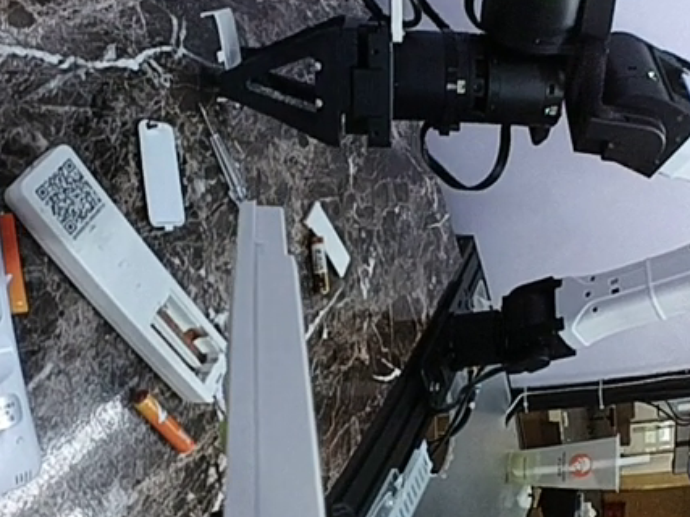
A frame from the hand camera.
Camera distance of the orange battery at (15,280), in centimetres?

Approximately 20.2 cm.

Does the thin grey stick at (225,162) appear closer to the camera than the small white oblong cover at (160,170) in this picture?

No.

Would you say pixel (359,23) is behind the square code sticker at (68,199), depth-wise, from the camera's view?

Yes.

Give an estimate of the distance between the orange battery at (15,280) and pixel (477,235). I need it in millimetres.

Approximately 686 mm.

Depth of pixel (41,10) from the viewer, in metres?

Approximately 0.233 m.

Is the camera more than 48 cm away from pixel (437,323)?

Yes.

